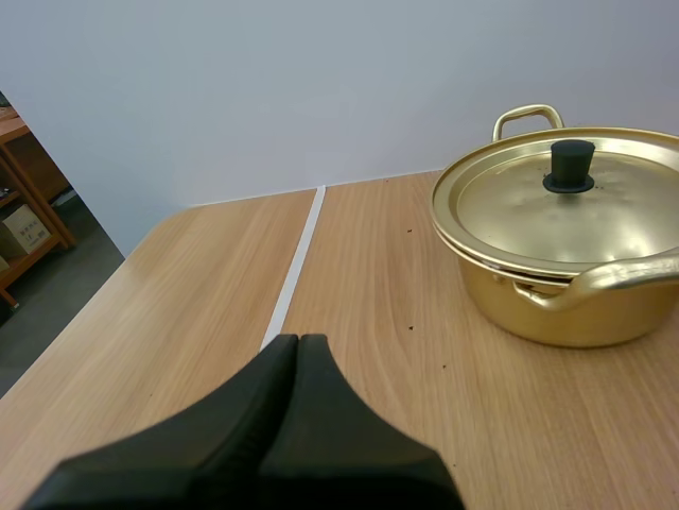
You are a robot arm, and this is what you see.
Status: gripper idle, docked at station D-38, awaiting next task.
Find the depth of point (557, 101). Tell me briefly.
I'd say 41.5 cm.
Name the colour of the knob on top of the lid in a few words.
Black or very dark
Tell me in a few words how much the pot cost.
Can't tell from the photo.
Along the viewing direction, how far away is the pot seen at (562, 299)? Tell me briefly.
Somewhere near 19.7 cm.
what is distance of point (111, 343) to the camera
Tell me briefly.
The camera is 34.9 cm from point (111, 343).
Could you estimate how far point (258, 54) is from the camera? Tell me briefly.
41.7 cm, roughly.
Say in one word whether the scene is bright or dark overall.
Bright
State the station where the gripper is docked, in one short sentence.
The gripper is docked at station D-38.
